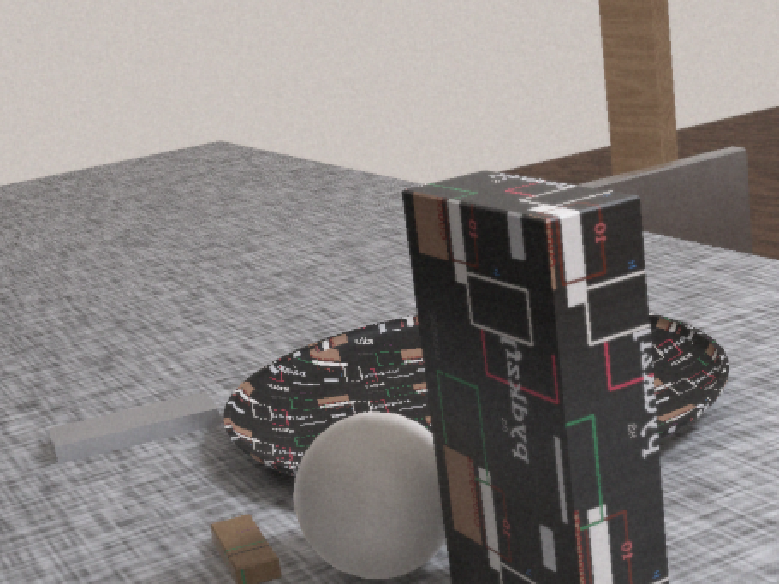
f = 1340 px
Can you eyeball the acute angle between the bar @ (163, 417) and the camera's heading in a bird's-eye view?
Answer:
72°
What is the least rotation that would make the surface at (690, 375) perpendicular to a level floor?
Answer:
69°
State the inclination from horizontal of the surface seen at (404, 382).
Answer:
0°
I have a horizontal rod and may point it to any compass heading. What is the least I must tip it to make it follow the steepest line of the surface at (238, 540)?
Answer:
0°
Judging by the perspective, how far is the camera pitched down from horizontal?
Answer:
15°
